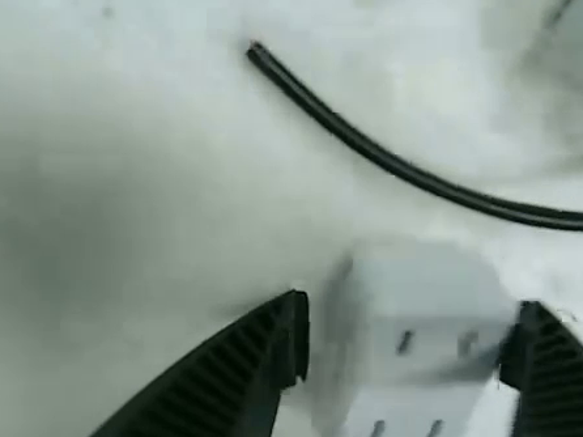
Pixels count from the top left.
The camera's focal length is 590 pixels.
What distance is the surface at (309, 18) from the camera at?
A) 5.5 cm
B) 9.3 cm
B

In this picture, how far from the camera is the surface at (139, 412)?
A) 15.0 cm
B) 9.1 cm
B

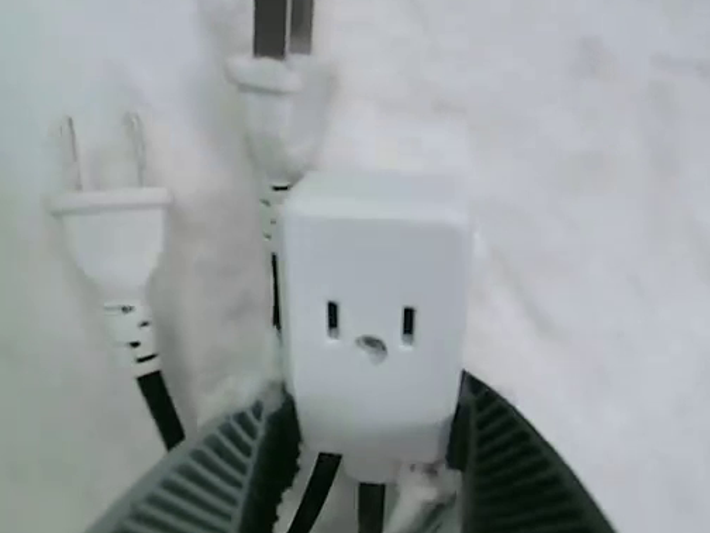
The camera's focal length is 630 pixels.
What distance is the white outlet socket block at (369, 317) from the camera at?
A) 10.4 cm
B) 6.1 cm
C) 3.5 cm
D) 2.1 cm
A

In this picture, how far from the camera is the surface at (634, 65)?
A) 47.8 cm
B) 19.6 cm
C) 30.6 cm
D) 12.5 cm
D

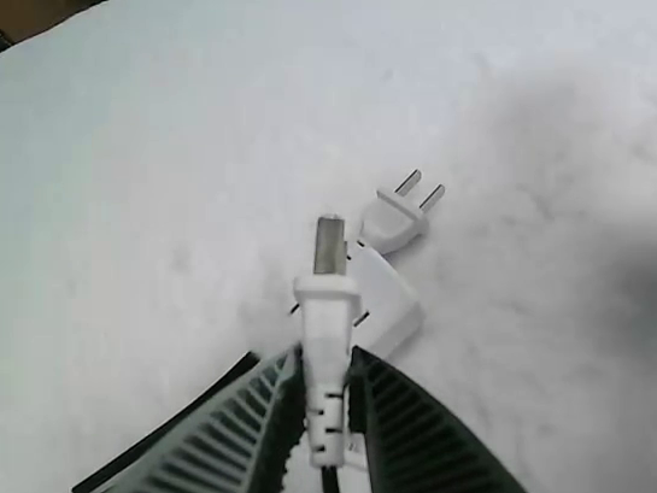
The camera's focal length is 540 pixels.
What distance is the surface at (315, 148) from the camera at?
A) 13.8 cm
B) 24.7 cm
B

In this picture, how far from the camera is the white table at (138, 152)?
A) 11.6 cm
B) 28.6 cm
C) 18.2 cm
B

